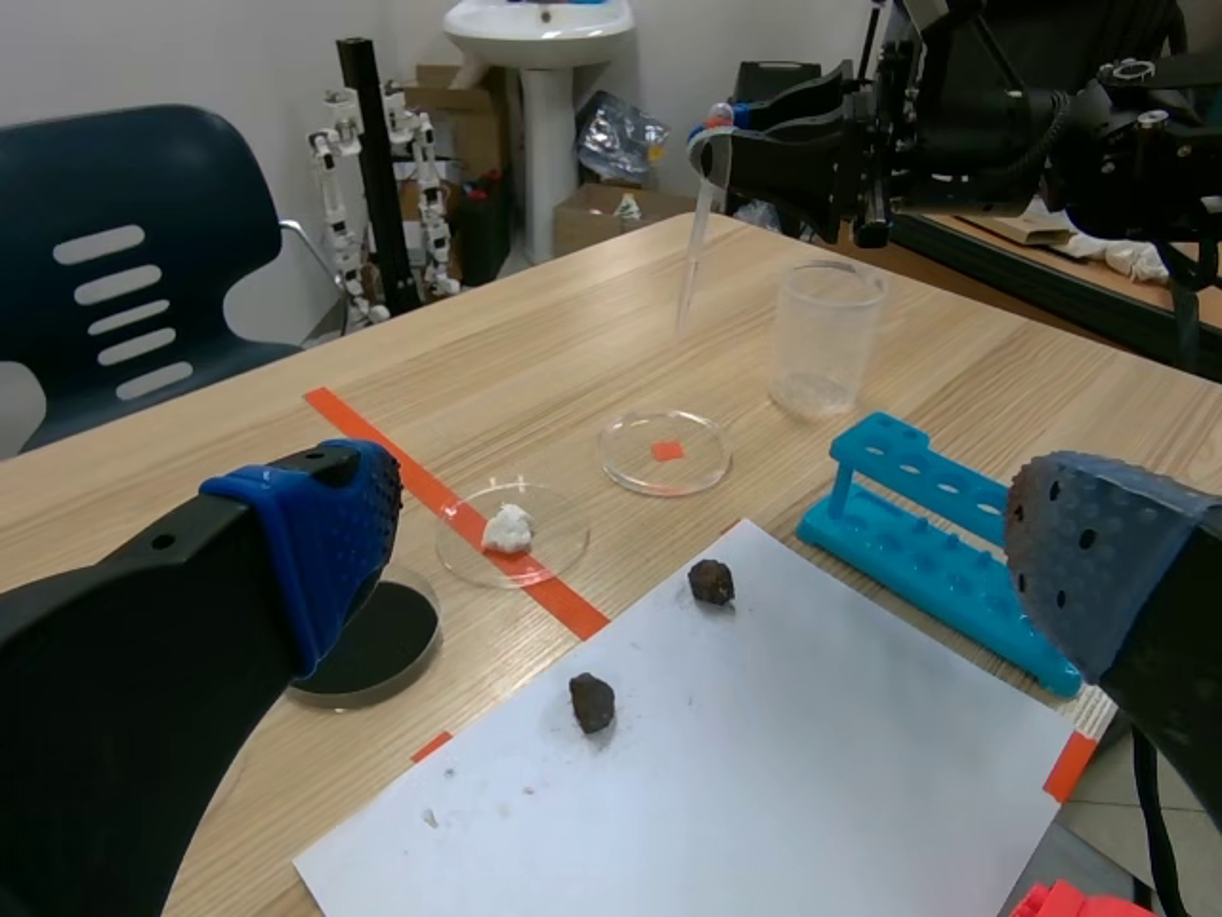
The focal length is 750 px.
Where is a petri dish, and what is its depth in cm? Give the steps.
Location: (663, 453)
Edge pixels: (600, 453), (730, 453)
Size in the image = 730 − 600 = 130 px
True size ≈ 9.0 cm
Distance = focal length × true size ÷ size in the image = 750 × 9.0 ÷ 130 = 51.9 cm
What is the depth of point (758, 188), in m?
0.369
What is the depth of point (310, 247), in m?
1.762
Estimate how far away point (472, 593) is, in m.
0.417
